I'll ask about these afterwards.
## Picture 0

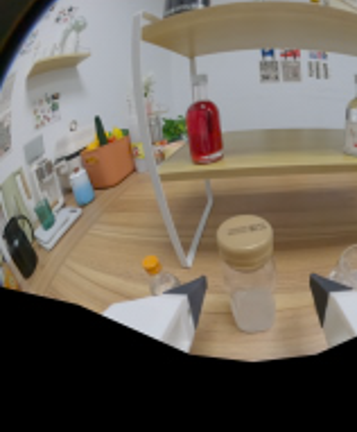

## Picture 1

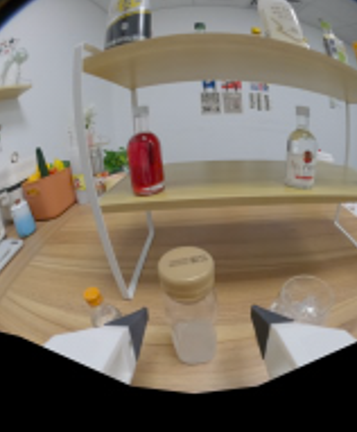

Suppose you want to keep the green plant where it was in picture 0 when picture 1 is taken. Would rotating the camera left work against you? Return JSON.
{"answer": "no"}
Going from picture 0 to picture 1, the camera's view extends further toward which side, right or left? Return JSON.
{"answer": "right"}
